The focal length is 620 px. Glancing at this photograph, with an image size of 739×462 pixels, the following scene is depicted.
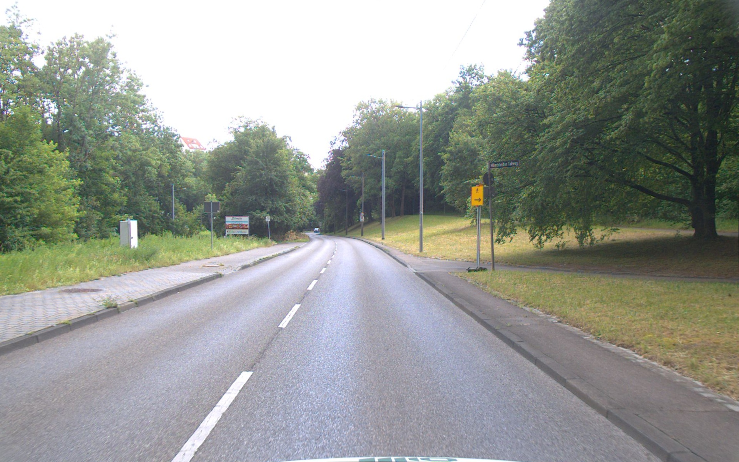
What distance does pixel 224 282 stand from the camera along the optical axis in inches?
748

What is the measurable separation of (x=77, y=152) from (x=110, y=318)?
156 ft

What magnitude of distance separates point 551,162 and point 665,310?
11997 millimetres

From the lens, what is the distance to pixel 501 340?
28.2 ft

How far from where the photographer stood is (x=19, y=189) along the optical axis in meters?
38.6

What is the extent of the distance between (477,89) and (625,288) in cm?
1319

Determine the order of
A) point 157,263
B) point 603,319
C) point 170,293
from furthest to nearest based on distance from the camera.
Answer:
point 157,263, point 170,293, point 603,319

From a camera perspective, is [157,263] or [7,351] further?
[157,263]

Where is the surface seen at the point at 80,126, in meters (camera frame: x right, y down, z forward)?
(-25.08, -8.19, 52.78)

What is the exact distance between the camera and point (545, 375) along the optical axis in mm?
6617

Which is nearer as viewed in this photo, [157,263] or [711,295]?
[711,295]

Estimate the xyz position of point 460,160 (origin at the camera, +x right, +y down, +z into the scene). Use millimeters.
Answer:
(7802, -5840, 57089)

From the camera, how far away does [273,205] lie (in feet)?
238

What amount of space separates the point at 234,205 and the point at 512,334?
7066 cm

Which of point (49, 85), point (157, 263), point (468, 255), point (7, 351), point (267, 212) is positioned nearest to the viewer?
point (7, 351)

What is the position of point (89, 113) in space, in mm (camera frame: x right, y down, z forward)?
(-25561, -9692, 55584)

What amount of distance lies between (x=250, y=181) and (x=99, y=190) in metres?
18.3

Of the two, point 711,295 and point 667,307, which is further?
point 711,295

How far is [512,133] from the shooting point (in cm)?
2250

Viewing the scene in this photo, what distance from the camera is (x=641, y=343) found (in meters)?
7.45

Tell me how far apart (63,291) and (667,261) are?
17.8m

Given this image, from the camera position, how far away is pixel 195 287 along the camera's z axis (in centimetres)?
1710

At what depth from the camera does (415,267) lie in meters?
24.5
